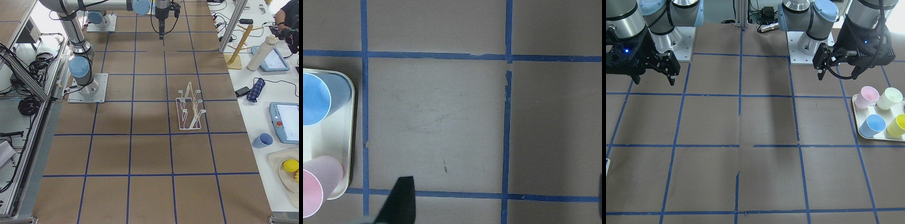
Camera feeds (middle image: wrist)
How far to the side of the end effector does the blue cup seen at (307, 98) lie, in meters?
That's 0.293 meters to the left.
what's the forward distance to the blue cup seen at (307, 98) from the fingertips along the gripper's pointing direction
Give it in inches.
12.6 inches along the approach axis.
